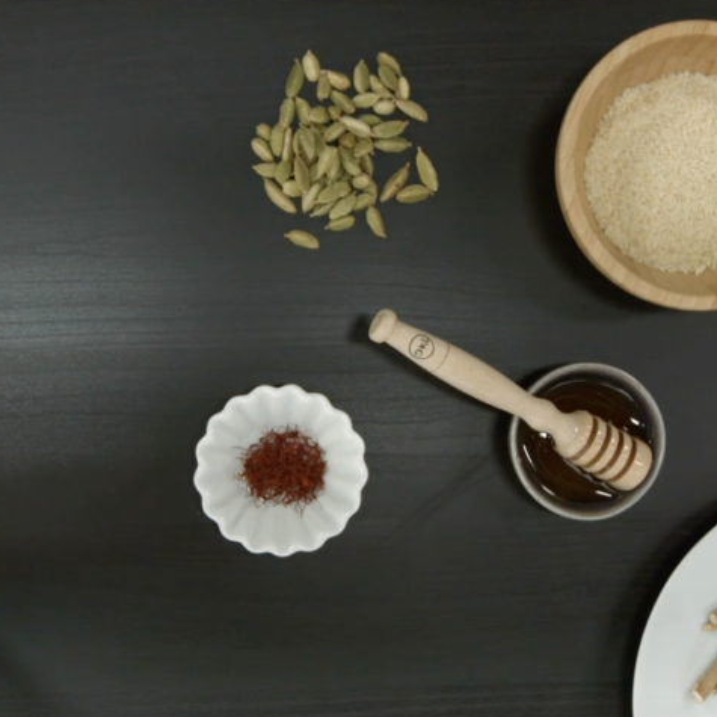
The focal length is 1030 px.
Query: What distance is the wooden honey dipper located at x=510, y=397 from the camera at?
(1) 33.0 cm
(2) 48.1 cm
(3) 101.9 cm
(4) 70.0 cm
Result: (2)
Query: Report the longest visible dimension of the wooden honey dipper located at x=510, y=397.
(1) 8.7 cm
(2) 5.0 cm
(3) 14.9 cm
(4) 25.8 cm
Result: (3)
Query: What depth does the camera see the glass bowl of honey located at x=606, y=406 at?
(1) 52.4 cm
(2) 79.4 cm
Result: (1)
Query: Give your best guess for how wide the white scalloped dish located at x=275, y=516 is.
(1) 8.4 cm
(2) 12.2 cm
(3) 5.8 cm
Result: (1)
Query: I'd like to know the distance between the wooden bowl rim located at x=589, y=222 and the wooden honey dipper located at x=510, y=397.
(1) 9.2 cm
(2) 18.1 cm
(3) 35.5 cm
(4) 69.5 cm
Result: (1)
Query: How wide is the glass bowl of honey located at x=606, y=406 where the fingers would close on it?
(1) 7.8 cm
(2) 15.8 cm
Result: (1)
